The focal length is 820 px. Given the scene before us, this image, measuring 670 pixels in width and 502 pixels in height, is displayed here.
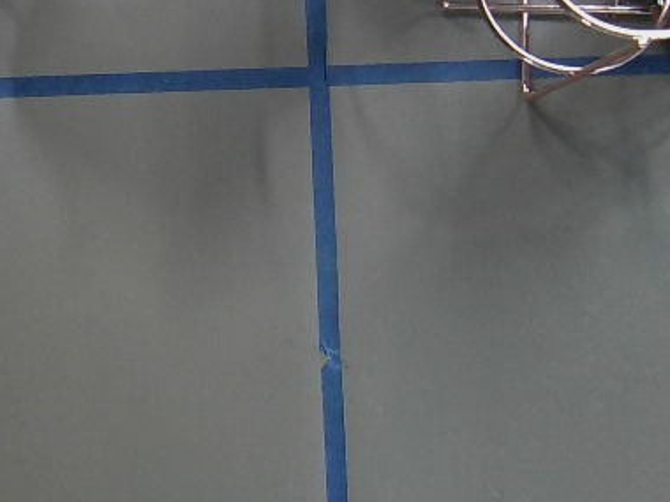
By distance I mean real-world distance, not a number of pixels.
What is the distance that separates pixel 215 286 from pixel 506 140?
158 millimetres

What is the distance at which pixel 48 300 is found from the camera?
14.93 inches

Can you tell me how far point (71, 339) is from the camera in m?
0.381

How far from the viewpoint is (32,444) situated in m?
0.378

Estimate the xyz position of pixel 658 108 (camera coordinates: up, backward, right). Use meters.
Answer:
(0.070, -0.417, 0.157)

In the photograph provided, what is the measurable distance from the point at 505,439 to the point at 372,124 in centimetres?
16.5

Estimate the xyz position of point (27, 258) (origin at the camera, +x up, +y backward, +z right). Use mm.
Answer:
(-3, -378, -146)

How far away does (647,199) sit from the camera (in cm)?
41.7

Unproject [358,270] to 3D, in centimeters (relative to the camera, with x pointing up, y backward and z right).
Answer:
(-0.9, -39.8, 1.1)

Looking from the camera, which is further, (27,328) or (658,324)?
(658,324)

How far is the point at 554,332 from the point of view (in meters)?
0.410

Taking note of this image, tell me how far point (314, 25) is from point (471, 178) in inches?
4.18

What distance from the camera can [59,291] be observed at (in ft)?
1.247

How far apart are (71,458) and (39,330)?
6.3cm

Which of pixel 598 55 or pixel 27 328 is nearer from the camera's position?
pixel 27 328

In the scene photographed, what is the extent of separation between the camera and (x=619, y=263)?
0.415m

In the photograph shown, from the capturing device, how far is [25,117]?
1.242ft

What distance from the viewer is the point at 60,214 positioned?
380 millimetres

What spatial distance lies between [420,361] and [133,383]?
13.8cm

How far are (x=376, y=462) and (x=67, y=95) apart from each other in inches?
9.04
